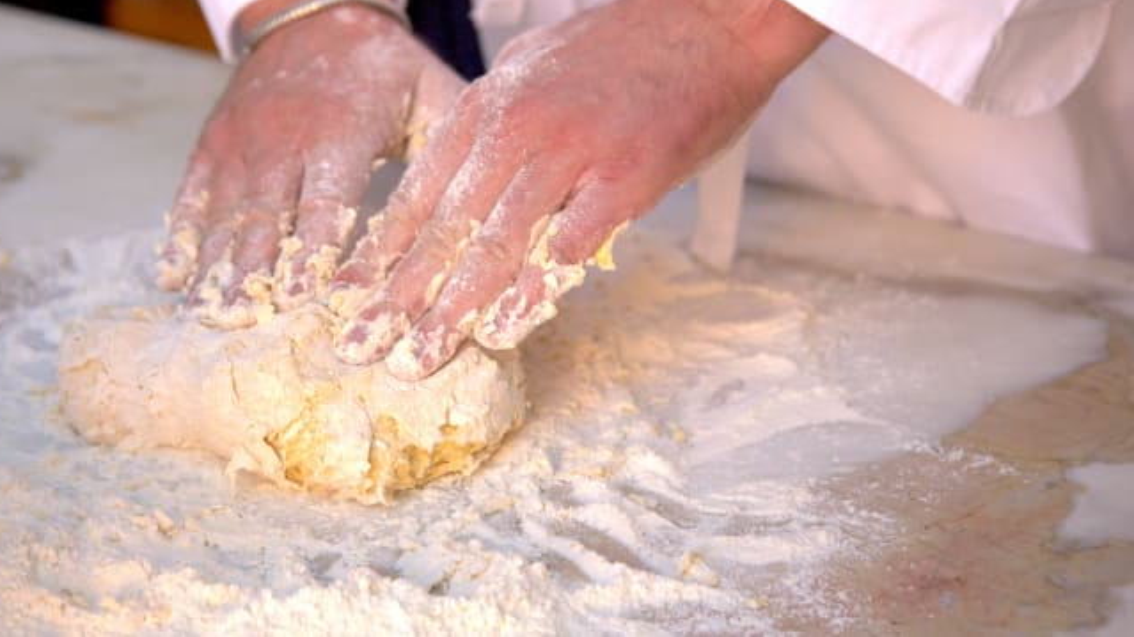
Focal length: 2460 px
Query: How far from the spot at x=320, y=481 is the ball of dough at pixel x=283, y=401 (cm)? Roughly is fine.
Result: Best guess: 3 centimeters.
Query: How far from the spot at x=875, y=407 is the silver bracelet at pixel x=311, y=9 (cm)? Roughly is fine.
Result: Best guess: 30 centimeters.
Query: How far from the spot at x=966, y=155 is the spot at x=1051, y=162 (cm)? Roughly is fine.
Result: Best guess: 4 centimeters.
Query: Camera-to-ball of dough range (cm)? Roughly is fine.
Result: Roughly 92 centimeters from the viewpoint.
Query: Check whether the spot at x=320, y=481 lies at a greater depth than the spot at x=966, y=155.
Result: no
Query: How far from the camera would you say the silver bracelet is (cm)? Roughly is fine.
Result: The depth is 108 centimeters.
